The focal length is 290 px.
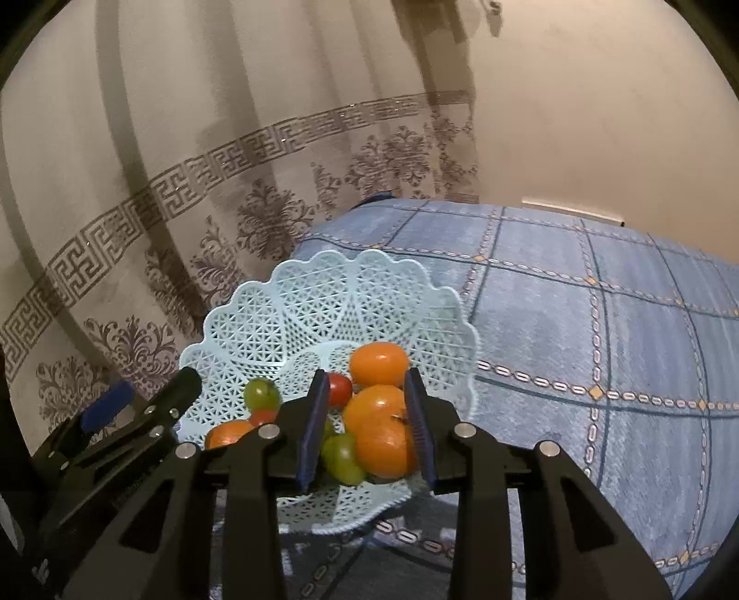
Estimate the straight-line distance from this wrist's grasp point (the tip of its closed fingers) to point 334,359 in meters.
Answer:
0.106

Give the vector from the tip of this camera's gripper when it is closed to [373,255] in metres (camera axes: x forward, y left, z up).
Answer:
(0.104, -0.004, 0.077)

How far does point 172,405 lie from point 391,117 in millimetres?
617

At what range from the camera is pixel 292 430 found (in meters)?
0.080

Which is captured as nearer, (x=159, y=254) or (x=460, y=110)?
(x=159, y=254)

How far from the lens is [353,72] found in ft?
1.333

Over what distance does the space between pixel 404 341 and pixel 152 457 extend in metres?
0.183

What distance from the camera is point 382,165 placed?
1.705 ft

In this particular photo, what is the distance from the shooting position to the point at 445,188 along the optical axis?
3.106 feet

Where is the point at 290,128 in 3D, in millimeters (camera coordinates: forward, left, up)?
(322, 104, 239)

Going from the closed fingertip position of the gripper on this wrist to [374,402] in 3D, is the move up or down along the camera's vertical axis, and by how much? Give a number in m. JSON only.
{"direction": "down", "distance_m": 0.021}

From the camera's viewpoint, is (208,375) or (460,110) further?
(460,110)

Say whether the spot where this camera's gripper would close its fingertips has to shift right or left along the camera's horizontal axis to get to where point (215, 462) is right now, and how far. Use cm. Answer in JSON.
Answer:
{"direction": "left", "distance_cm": 4.5}

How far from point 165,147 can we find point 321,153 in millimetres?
313

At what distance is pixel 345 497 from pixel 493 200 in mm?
1083

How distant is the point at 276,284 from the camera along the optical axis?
0.820 ft

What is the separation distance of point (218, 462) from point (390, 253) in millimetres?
292

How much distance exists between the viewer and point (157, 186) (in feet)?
0.674

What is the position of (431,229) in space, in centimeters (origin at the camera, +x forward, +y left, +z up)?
(35.5, -8.4, 9.8)

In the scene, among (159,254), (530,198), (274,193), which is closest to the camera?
(159,254)

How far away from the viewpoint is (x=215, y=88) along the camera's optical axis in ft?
0.827

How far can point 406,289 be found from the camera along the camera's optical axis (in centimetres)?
22.1

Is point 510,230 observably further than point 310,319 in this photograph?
Yes

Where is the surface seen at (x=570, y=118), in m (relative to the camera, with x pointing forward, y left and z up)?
(0.588, -0.654, 0.599)

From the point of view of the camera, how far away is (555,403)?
0.519ft

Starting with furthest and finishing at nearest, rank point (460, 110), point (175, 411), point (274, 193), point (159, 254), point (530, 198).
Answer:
point (530, 198), point (460, 110), point (274, 193), point (159, 254), point (175, 411)

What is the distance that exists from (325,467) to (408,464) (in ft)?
0.172
